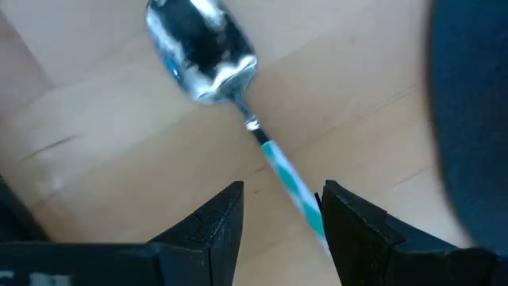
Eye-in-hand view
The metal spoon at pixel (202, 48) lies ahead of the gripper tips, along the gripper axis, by 0.033 m.
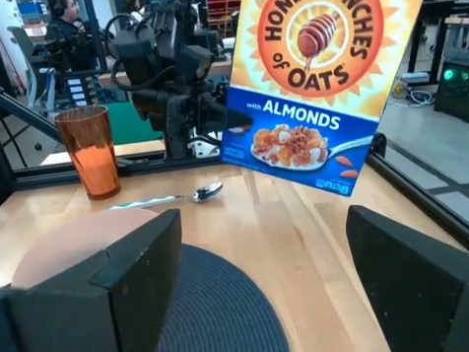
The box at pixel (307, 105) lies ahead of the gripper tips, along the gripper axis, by 0.324 m.
